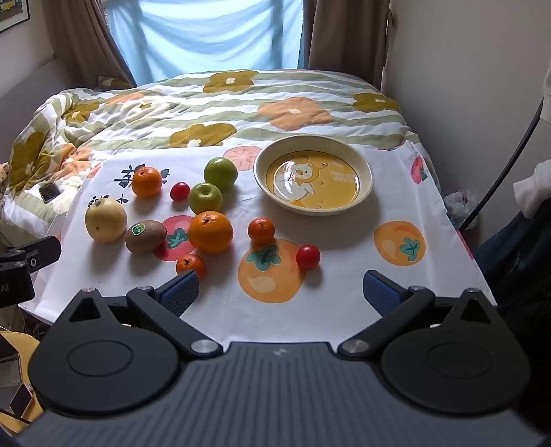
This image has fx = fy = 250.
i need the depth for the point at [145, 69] 1435 millimeters
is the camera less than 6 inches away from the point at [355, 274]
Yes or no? no
